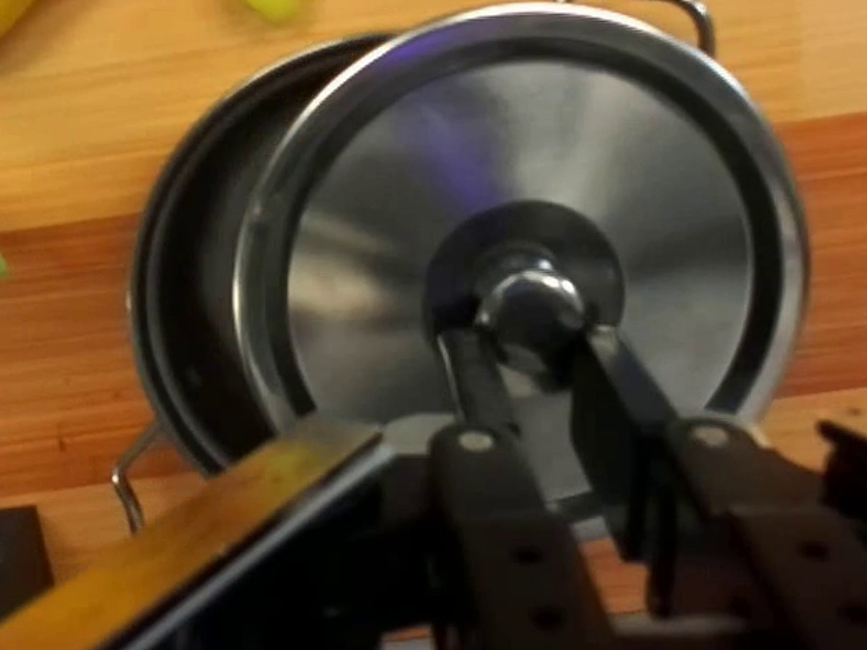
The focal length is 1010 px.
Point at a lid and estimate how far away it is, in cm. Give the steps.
Location: (537, 140)
Opposite edges: (247, 217), (799, 207)
Apparent size = √((799 − 247)² + (217 − 207)²) = 552 px
Physical size ≈ 9.4 cm
Depth = focal length × physical size / apparent size = 1010 × 9.4 / 552 = 17.2 cm
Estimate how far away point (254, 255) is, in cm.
17.6
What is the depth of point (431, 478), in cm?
12.0
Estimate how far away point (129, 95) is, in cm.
20.5
